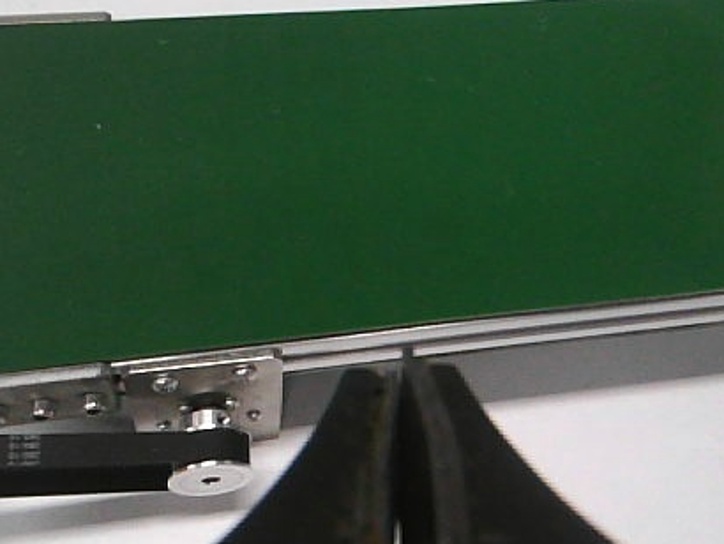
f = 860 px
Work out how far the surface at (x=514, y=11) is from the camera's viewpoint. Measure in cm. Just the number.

36.7

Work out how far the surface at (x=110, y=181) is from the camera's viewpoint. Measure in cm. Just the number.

30.9

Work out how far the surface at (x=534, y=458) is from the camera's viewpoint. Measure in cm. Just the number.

33.8

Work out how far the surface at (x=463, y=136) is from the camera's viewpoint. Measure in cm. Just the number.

33.0

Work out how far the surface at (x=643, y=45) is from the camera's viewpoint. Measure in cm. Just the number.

36.2

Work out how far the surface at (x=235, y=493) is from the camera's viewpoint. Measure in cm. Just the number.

32.3

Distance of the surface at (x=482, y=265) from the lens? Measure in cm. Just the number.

29.9

